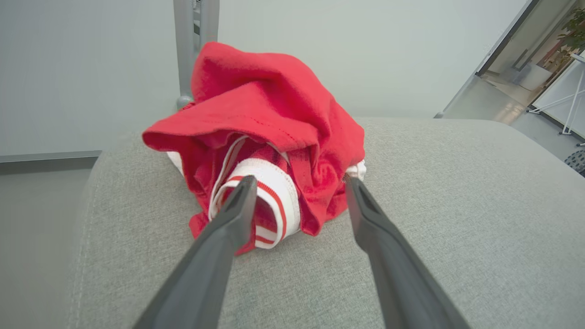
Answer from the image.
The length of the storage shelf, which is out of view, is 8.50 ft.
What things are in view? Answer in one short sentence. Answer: There is a crumpled red garment with white striped trim, a grey speckled surface, two dark gripper fingers, pale panels with a metal post, and part of a plant in the background.
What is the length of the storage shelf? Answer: 8.50 ft
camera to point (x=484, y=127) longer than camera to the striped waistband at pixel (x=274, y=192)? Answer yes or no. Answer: yes
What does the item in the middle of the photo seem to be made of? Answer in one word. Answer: Fabric
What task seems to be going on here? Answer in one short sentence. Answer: A gripper seems to be reaching to pick up a crumpled piece of clothing.
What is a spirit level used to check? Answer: Whether a surface is level or plumb
